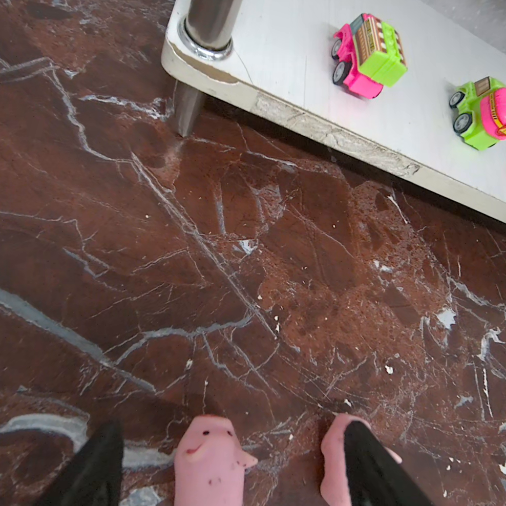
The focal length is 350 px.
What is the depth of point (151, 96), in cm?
24.4
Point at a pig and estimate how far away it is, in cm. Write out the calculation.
Pixel: (214, 461)
Edges: (175, 474), (242, 495)
Span in pixels = sqrt((242 - 175)^2 + (495 - 474)^2) = 70 px
Real span ≈ 3.0 cm
Depth = focal length * real span / span in pixels = 350 * 3.0 / 70 = 15.0 cm
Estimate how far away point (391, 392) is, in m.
0.228
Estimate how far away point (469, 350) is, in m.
0.269
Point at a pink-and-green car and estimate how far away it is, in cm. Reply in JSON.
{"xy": [367, 51], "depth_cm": 19.3}
